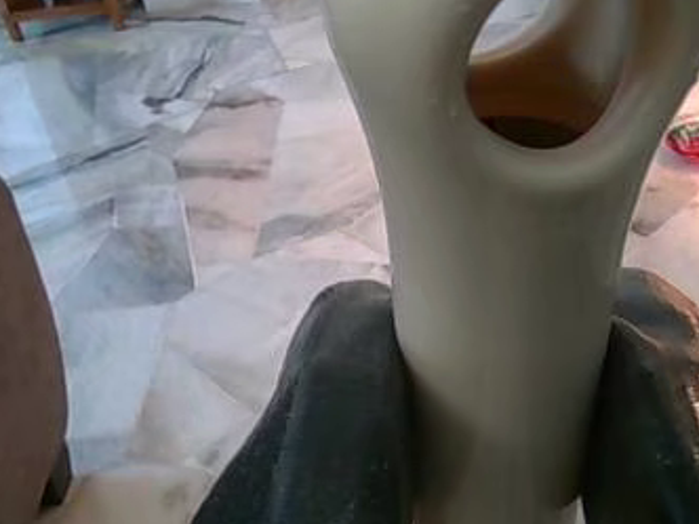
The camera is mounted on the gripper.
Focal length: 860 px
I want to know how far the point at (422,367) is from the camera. 79 mm
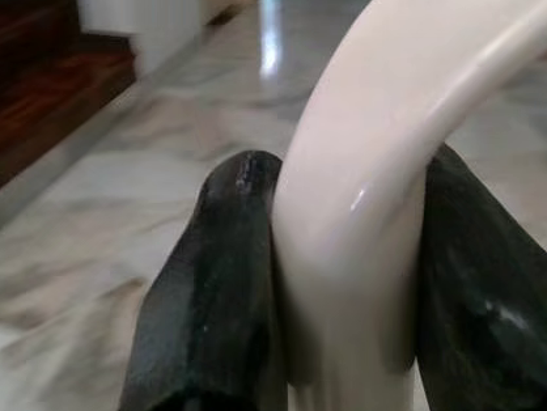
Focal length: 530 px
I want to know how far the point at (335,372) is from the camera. 74 mm
